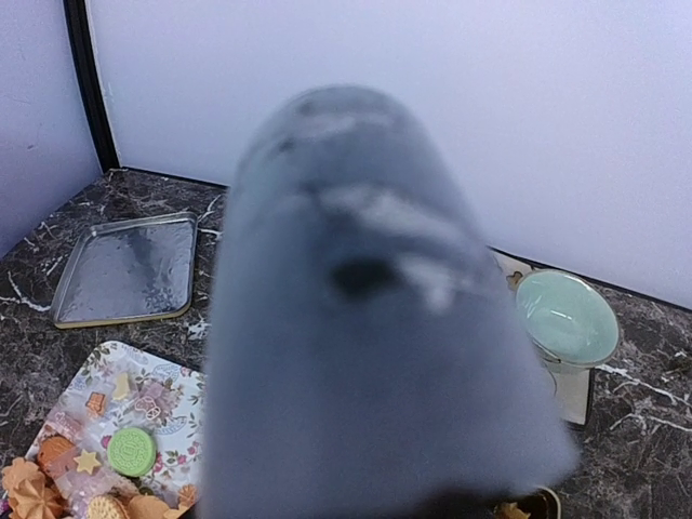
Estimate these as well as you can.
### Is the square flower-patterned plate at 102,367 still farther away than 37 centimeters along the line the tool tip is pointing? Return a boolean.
false

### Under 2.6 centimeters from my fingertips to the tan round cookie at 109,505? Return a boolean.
false

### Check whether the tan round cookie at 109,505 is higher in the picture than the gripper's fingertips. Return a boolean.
false

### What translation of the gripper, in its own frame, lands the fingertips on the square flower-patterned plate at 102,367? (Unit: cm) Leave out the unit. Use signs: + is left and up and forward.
23.5, -14.3, 17.1

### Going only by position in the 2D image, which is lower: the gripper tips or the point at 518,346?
the gripper tips

